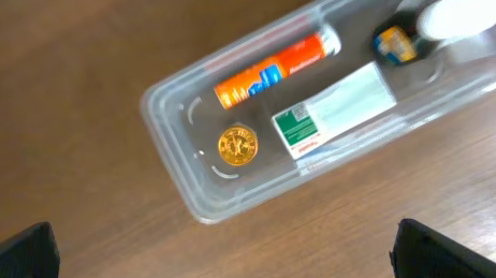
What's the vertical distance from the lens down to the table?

0.404 meters

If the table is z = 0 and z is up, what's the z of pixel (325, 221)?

0.000 meters

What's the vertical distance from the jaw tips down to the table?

0.309 meters

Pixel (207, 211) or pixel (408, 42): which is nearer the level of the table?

pixel (408, 42)

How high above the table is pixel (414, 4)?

0.072 meters

